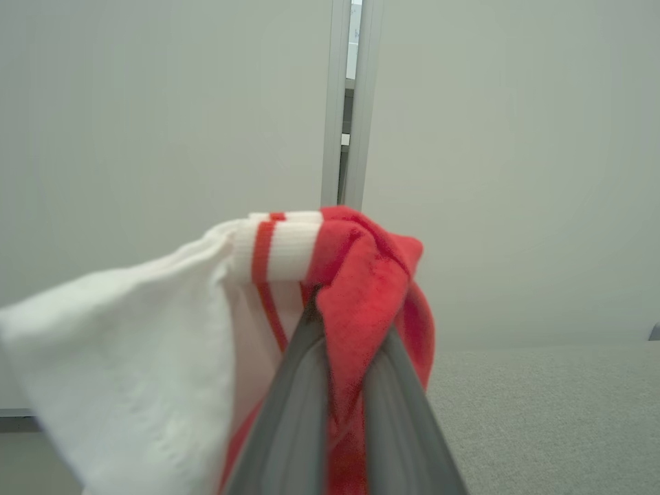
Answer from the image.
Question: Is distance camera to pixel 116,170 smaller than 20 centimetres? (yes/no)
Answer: No.

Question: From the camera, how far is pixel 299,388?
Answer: About 6.5 centimetres.

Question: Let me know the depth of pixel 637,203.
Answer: About 77.5 centimetres.

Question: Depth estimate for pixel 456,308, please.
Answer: About 79.1 centimetres.

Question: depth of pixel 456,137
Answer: About 66.9 centimetres.

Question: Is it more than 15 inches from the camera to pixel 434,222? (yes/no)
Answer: Yes.

